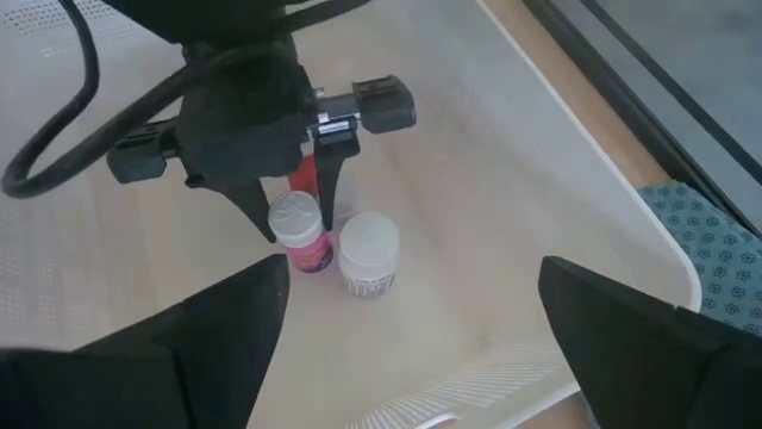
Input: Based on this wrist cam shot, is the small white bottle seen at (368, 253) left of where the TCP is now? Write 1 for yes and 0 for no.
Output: 1
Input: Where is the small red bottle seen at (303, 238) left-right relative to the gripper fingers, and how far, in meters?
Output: Left: 0.067 m
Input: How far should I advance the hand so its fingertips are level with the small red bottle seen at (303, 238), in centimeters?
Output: Roughly 15.9 cm
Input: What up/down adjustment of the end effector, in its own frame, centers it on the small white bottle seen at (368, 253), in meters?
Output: Down: 0.070 m
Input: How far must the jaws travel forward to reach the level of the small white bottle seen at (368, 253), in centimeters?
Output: Roughly 16.0 cm
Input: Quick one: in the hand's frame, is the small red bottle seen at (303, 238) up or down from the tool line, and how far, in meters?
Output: Down: 0.059 m
